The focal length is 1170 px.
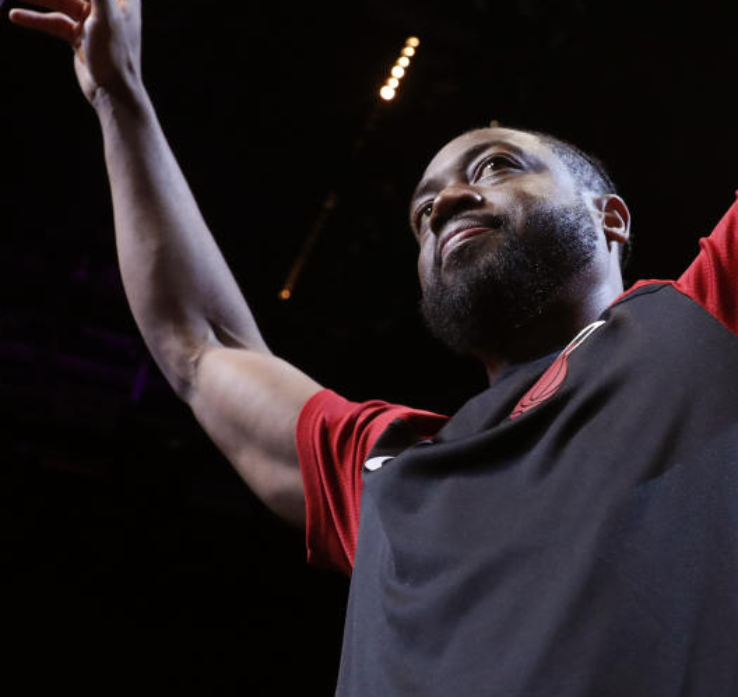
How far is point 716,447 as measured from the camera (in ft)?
2.75

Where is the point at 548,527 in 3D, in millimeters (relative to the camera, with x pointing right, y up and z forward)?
(135, -134, 877)

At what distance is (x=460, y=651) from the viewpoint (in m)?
0.87

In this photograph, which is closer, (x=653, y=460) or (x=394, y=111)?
(x=653, y=460)

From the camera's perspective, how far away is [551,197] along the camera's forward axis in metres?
1.30

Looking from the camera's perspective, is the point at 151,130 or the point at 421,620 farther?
the point at 151,130

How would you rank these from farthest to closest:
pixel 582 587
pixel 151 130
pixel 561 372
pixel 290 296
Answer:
pixel 290 296, pixel 151 130, pixel 561 372, pixel 582 587

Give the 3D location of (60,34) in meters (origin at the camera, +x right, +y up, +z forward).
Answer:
(-0.40, 0.40, 1.51)

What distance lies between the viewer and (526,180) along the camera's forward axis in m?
1.32

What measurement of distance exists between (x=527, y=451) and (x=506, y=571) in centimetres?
12

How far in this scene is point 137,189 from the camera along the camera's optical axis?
144 cm

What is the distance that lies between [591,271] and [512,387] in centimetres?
22

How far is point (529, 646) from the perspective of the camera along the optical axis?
2.70 ft

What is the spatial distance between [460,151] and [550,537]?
0.64 m

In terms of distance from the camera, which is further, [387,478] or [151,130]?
[151,130]

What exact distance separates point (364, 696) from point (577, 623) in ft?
0.73

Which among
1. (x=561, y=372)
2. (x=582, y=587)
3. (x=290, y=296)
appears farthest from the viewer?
(x=290, y=296)

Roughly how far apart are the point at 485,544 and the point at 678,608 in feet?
0.56

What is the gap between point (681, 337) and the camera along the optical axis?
2.97ft

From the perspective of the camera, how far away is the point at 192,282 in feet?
4.78

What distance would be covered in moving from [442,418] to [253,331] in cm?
32

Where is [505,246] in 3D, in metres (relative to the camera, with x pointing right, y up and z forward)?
(0.15, 0.11, 1.23)

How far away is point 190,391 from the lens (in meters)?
1.45
